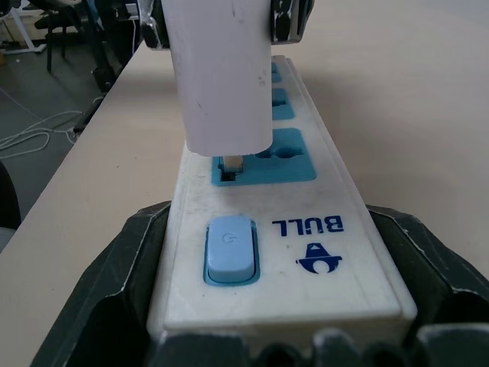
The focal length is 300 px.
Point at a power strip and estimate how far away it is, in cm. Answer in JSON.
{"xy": [328, 274], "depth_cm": 6.6}
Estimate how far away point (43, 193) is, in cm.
16.4
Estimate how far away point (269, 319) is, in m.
0.060
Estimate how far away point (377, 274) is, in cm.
6.5
